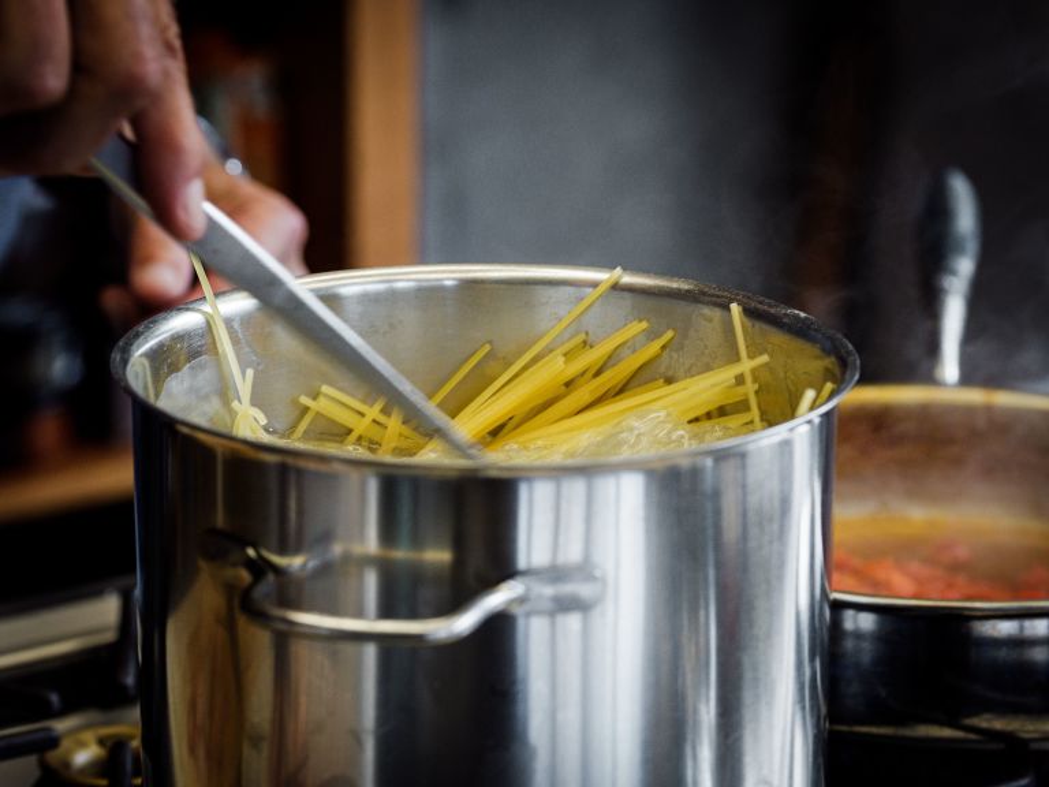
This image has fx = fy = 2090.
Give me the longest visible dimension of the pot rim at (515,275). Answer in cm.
25.6 centimeters.
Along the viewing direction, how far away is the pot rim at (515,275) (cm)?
77.3 centimeters.
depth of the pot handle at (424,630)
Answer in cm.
56.6 centimeters.
